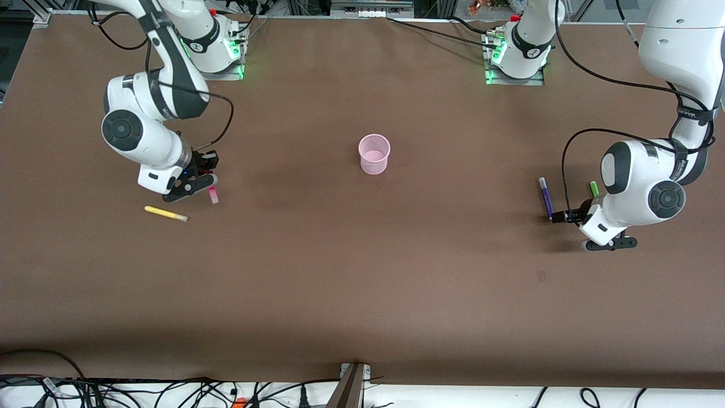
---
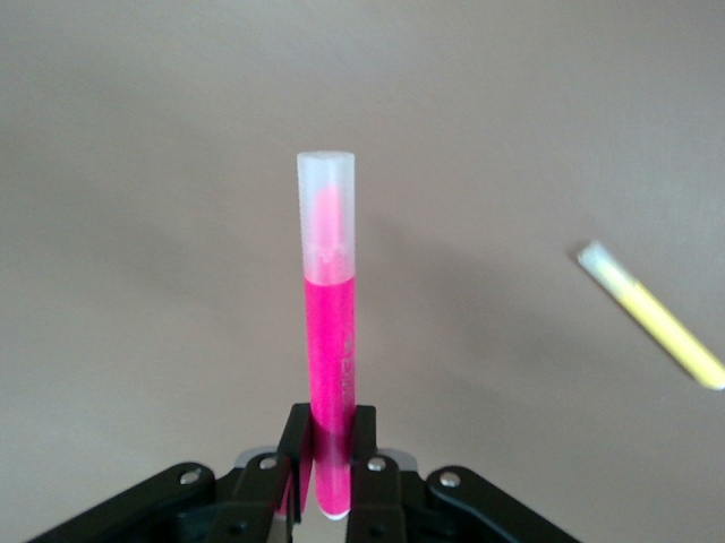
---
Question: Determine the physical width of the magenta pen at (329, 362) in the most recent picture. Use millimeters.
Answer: Maybe 15 mm.

